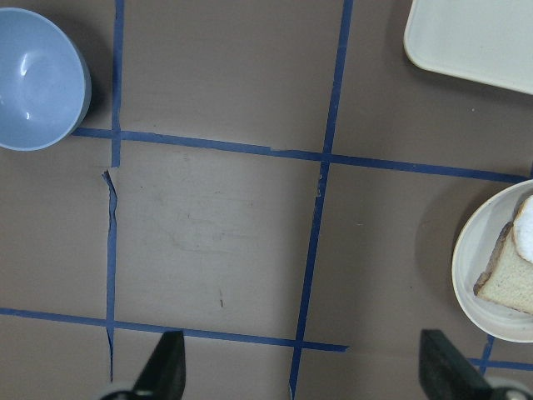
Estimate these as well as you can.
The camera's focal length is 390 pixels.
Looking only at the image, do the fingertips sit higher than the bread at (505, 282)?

No.

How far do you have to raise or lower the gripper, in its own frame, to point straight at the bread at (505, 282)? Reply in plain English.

The TCP, moving up or down in the gripper's frame to center on the bread at (505, 282), needs to go 7.0cm down.

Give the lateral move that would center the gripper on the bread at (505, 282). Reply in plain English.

The left/right displacement of the bread at (505, 282) relative to the tool tip is 26.3cm right.

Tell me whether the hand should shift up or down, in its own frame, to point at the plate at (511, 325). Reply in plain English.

For pointing at the plate at (511, 325), the required vertical shift in the gripper frame is down.

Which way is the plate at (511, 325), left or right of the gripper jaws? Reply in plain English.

Relative to the end effector, the plate at (511, 325) falls on the right.

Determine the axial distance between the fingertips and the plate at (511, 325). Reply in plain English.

The remaining forward travel before the fingers are even with the plate at (511, 325) is 30.0cm.

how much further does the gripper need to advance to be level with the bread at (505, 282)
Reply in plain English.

The gripper's remaining advance to be level with the bread at (505, 282) is 28.7cm.

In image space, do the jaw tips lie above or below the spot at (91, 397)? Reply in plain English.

In the image, the jaw tips are above the spot at (91, 397).

